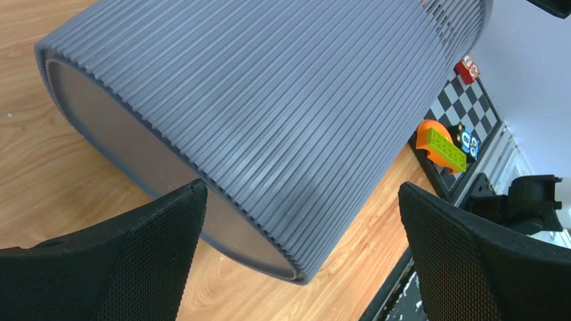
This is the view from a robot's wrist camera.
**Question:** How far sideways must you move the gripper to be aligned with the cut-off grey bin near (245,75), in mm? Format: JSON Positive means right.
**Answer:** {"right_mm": -29}

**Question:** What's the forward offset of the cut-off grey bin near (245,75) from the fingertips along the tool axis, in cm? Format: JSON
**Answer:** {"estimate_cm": 4.7}

